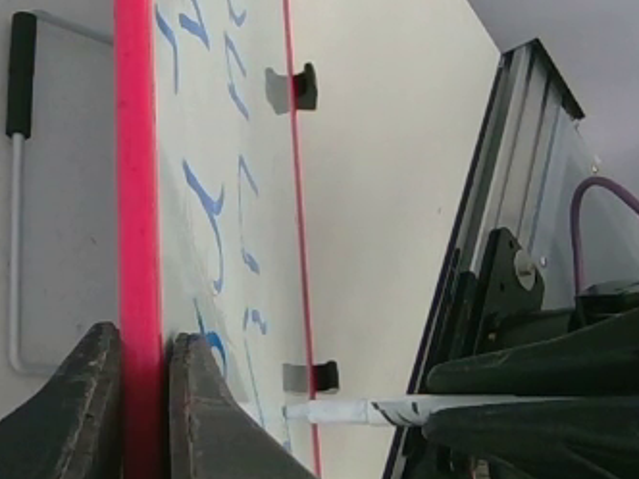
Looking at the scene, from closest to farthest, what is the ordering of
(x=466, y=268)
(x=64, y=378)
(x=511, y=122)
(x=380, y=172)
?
(x=64, y=378)
(x=380, y=172)
(x=466, y=268)
(x=511, y=122)

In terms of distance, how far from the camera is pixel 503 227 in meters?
0.624

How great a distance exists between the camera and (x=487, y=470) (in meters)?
0.529

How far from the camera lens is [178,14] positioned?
0.551ft

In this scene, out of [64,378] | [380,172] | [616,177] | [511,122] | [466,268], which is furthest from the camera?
[616,177]

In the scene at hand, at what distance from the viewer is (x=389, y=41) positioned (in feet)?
1.854

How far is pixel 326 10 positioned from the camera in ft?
1.680

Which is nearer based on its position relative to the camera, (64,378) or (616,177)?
(64,378)

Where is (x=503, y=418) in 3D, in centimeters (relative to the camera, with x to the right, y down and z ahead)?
(5.2, 5.2, 25.4)

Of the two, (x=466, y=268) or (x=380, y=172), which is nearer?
(x=380, y=172)

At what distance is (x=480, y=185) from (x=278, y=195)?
0.298 meters

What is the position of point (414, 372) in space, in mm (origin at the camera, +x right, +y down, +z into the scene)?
(55, 80, 516)

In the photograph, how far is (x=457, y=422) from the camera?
26.1 centimetres

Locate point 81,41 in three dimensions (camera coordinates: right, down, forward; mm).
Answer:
(-105, -88, 358)

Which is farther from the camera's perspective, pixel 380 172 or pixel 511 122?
pixel 511 122

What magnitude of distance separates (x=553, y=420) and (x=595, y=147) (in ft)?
2.015

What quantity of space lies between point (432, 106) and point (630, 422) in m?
0.381

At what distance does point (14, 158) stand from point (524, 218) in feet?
1.470

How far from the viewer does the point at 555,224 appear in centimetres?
71.4

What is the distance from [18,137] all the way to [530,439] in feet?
0.711

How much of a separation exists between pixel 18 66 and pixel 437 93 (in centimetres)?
34.4

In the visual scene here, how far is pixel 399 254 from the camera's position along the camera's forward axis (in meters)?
0.524

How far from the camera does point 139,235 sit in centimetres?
13.1
